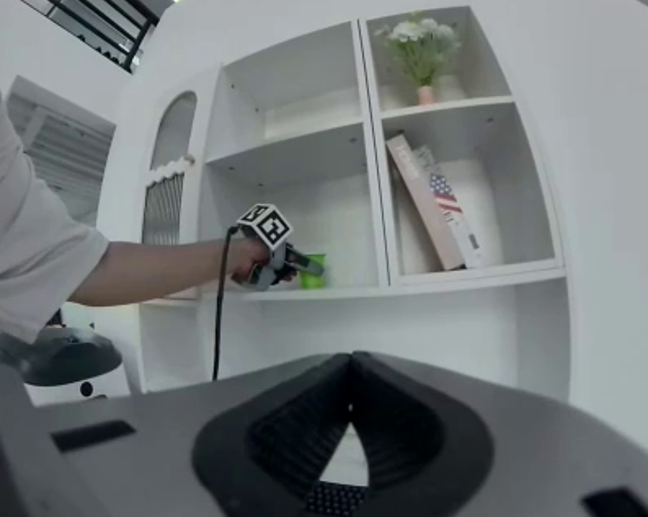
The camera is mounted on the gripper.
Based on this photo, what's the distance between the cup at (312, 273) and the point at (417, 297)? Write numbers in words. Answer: Twenty-seven centimetres.
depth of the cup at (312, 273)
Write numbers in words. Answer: Fifty-four centimetres.
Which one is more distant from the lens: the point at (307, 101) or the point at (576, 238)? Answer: The point at (307, 101).
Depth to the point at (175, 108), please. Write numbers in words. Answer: Sixty-three centimetres.
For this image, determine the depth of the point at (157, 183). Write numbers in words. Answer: Sixty-one centimetres.
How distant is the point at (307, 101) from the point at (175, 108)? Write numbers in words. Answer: Forty-three centimetres.
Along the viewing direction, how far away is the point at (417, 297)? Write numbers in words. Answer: Fifty-nine centimetres.
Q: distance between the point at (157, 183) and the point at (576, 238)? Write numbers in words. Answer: One hundred thirteen centimetres.
